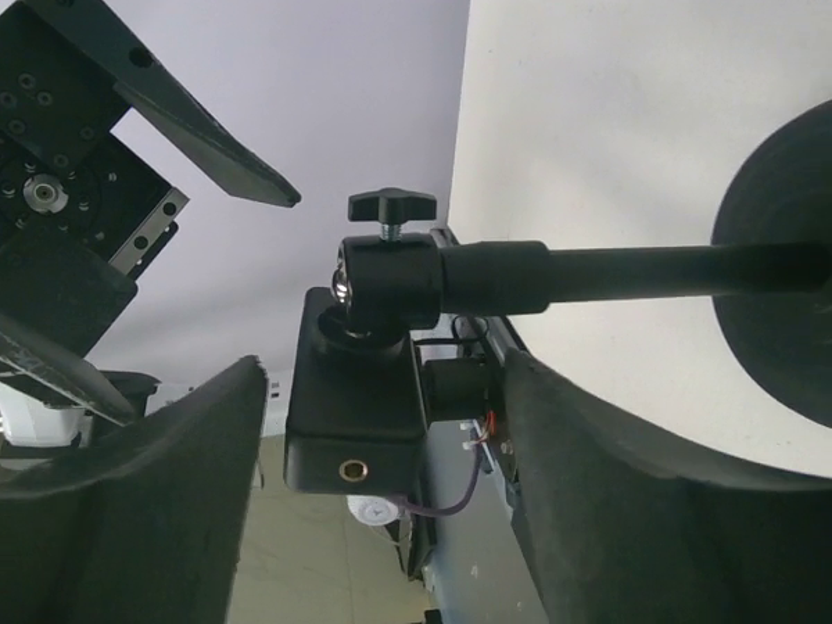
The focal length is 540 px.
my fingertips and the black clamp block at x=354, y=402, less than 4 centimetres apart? Yes
